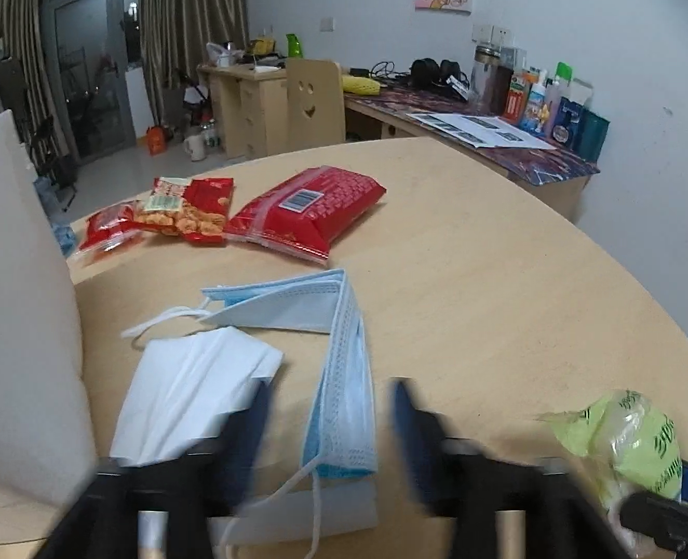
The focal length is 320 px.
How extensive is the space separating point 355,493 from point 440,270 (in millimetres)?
175

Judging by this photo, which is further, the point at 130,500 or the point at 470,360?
the point at 470,360

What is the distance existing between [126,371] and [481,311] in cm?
23.9

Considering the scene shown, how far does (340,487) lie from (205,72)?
3.04 m

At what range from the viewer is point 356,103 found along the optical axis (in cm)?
70.7

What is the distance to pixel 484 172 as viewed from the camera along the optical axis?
1.359 ft

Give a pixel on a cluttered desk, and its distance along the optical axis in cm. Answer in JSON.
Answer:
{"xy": [484, 123], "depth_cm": 66.3}

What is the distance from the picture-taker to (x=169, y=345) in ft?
0.53

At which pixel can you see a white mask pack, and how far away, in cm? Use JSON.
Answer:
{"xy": [193, 394], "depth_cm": 12.9}

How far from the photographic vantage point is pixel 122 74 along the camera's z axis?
7.071ft

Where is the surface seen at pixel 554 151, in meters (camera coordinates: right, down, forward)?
(0.510, -0.319, 0.610)

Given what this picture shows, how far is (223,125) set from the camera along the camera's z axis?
206.9 centimetres

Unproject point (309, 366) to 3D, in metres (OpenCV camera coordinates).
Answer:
(-0.019, 0.048, 0.173)

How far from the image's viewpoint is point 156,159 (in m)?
2.33

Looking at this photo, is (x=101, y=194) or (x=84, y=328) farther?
(x=101, y=194)

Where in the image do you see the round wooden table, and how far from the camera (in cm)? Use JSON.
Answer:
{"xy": [510, 305], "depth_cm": 22.0}

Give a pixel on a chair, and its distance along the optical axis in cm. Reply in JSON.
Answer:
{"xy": [315, 97], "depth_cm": 77.3}

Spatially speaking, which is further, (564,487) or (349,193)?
(349,193)

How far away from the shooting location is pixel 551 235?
30.9 cm

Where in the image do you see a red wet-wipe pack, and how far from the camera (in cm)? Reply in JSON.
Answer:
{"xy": [308, 212], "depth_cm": 22.3}

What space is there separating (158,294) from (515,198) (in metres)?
0.41

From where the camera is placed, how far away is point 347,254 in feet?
0.81
